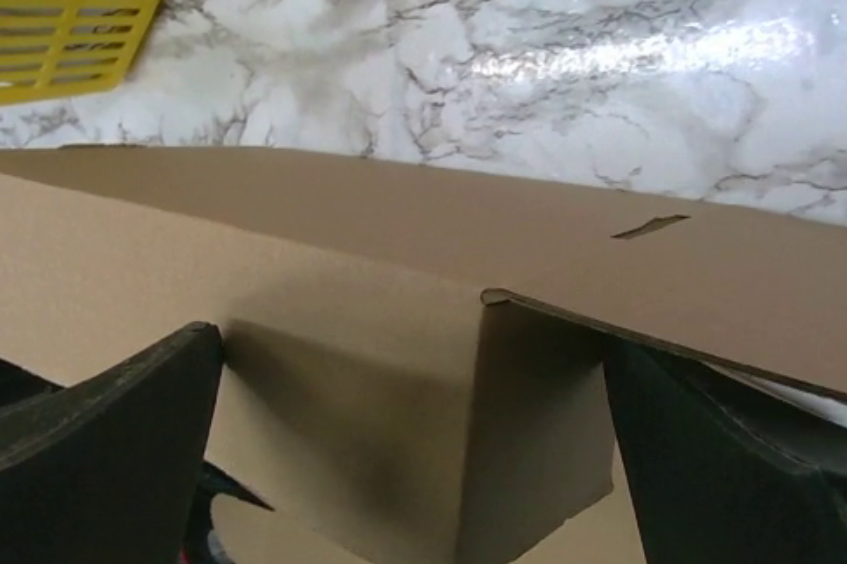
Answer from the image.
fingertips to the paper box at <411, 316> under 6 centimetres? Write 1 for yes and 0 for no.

1

